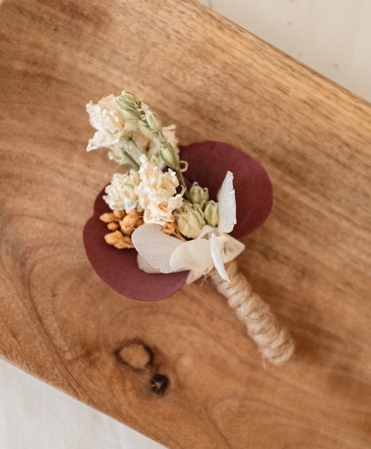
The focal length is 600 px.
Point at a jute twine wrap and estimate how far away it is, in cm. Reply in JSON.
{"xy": [254, 315], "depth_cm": 21.3}
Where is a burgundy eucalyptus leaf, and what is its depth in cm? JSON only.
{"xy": [244, 181], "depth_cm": 20.6}
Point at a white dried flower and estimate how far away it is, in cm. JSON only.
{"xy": [157, 192], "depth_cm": 18.0}
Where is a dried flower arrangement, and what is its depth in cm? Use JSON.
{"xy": [177, 216], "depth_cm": 19.5}
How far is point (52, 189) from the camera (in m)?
0.23
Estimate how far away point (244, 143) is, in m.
0.23
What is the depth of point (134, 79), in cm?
23.3
